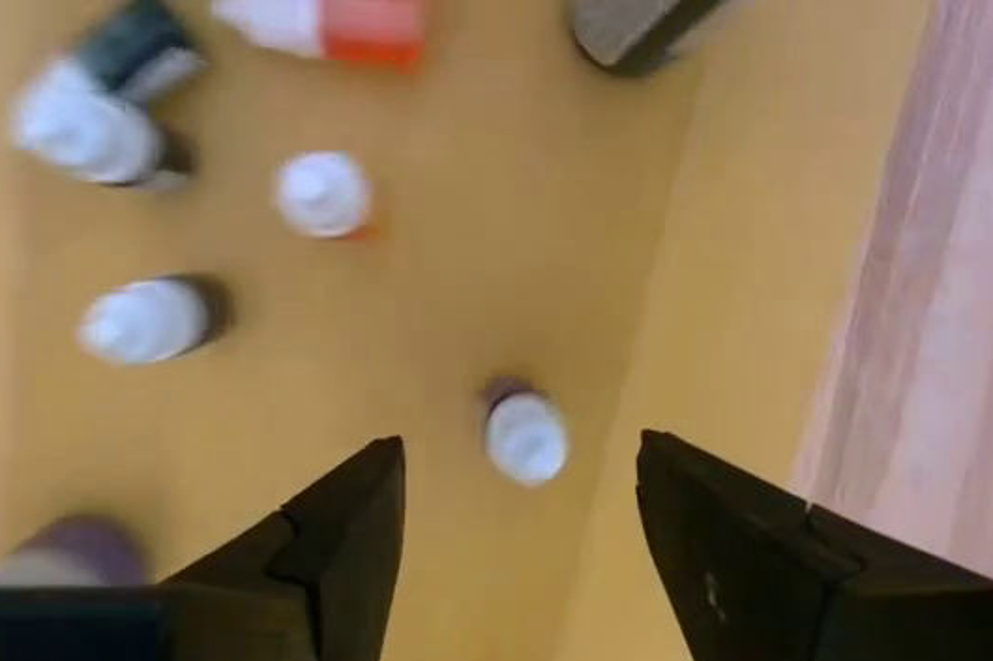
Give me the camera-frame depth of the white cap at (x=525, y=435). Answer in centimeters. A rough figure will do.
14

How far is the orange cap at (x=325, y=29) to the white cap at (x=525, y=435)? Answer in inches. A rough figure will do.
4

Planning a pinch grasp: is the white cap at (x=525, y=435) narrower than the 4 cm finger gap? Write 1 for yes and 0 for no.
1

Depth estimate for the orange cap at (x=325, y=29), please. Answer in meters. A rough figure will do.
0.14

